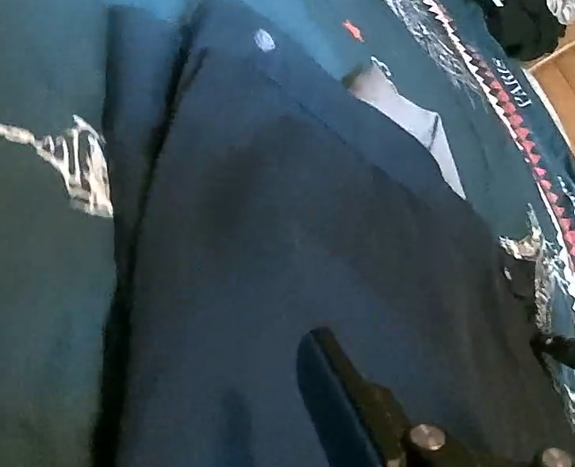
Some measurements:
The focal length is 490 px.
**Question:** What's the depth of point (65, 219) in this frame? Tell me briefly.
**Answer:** The image puts point (65, 219) at a depth of 130 mm.

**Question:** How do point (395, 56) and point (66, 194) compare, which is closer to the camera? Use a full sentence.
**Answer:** Checking point (395, 56) against point (66, 194), the one with less depth is point (66, 194).

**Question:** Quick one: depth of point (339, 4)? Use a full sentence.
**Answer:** The estimated depth of point (339, 4) from the camera is 470 mm.

